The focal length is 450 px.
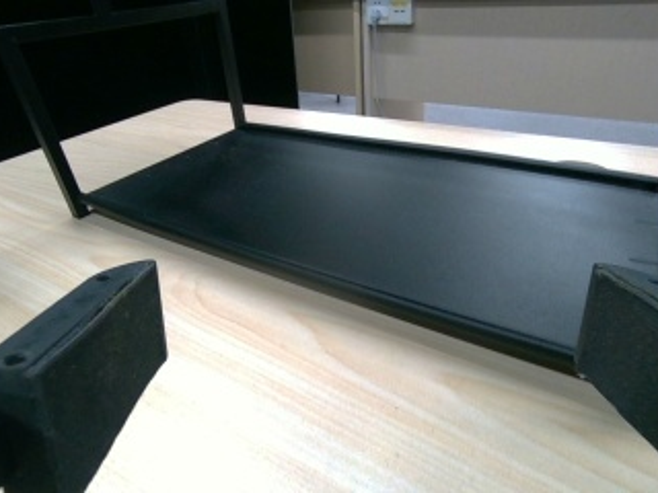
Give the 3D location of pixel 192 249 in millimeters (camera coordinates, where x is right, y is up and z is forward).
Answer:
(-121, -3, 396)

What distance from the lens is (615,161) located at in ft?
1.628

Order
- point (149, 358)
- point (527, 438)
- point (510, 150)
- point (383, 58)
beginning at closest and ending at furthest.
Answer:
point (149, 358), point (527, 438), point (510, 150), point (383, 58)

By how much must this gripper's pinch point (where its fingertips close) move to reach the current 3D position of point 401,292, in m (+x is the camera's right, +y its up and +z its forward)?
(0.042, -0.025, 0.196)

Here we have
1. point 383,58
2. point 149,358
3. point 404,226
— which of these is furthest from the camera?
point 383,58

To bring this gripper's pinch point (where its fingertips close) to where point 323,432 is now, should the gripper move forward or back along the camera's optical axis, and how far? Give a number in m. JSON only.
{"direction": "forward", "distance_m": 0.120}

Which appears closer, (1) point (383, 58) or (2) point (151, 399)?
(2) point (151, 399)

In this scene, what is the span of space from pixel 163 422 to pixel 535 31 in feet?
4.489

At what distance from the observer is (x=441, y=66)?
4.710 ft

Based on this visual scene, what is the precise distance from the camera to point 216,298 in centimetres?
33.2

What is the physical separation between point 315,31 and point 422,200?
1.451 meters

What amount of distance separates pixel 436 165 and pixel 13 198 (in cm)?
49.1

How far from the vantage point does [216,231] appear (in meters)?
0.398

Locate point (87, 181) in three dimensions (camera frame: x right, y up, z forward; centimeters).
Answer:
(-29.7, 8.0, 54.6)

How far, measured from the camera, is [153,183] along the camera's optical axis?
507 millimetres

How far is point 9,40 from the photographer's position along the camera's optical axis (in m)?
0.396

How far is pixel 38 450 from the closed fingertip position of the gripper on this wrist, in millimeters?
74

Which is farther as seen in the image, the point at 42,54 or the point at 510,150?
the point at 42,54

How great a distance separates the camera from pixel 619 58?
115.5 cm

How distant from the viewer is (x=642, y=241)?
0.345 metres

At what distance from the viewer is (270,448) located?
0.740ft

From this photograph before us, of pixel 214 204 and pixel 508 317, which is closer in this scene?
pixel 508 317

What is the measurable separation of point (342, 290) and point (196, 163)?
1.037 feet

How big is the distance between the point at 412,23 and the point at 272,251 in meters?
1.314

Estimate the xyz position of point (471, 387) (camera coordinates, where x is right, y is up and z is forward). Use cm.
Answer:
(8.0, -7.9, 24.9)

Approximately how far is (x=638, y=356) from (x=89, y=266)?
40.0 cm

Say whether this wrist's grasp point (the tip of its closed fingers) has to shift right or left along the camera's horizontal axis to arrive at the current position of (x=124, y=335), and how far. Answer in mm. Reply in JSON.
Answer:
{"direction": "left", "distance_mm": 45}
